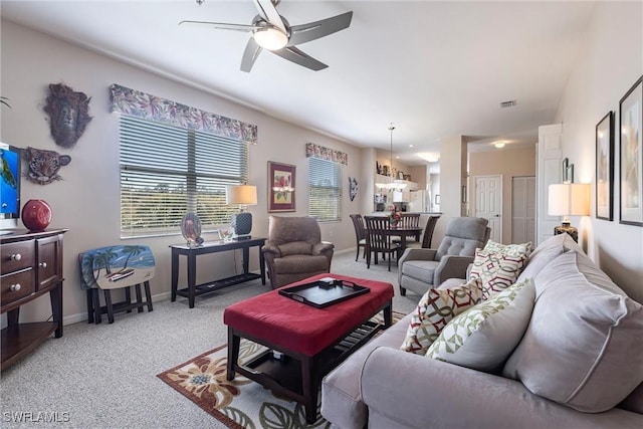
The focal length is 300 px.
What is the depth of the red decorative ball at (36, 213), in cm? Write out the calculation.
Edge pixels: (36, 199), (36, 232)
True span ~ 25.1 cm
Apparent span = 232 - 199 = 33 px
Depth = focal length * true span / apparent span = 300 * 25.1 / 33 = 228.2 cm
